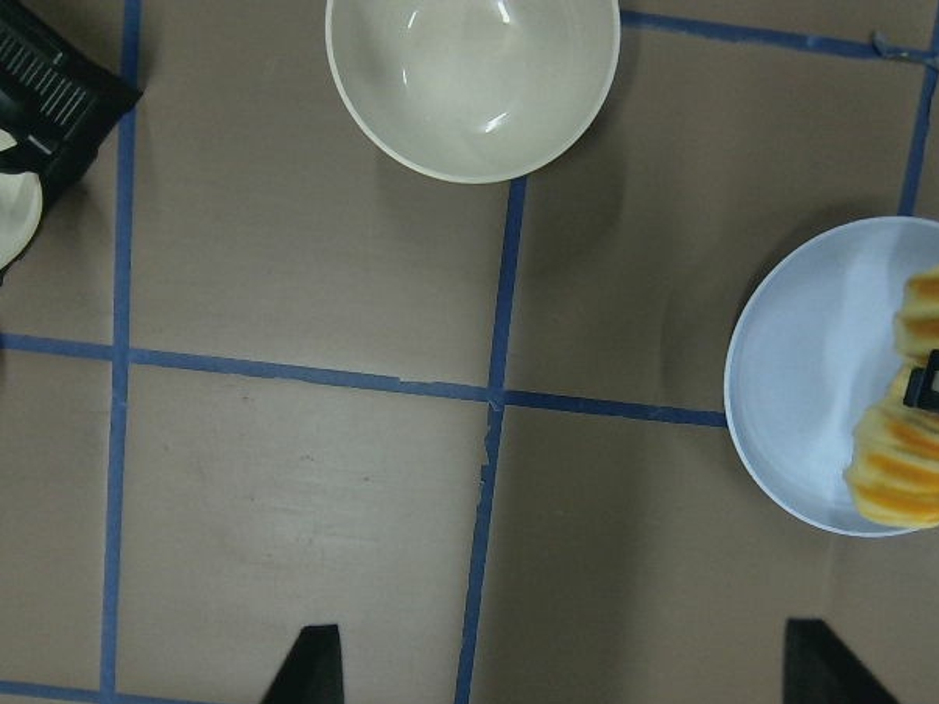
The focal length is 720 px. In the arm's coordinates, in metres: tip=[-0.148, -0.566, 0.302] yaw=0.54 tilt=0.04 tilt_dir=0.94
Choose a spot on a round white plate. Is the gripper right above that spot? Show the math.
Round white plate: at (812, 357)
Spot straight below the gripper: (509, 417)
Gap right in the image ~ 0.196 m
Gap up in the image ~ 0.035 m
Image right, in the arm's axes = (cos(yaw), sin(yaw)) = (cos(0.54), sin(0.54)) = (0.858, 0.514)
Image up, in the arm's axes = (-sin(yaw), cos(yaw)) = (-0.514, 0.858)
Move = gap right * image right + gap up * image up = 0.196 * (0.858, 0.514) + 0.035 * (-0.514, 0.858) = (0.150, 0.131) m
Goal = tip + move = (-0.148, -0.566) + (0.150, 0.131) = (0.002, -0.435) m
Distance to move = sqrt(0.150**2 + 0.131**2) = 0.199 m
Lined up (within 0.02 m)? 0.199 >= 0.02, so no
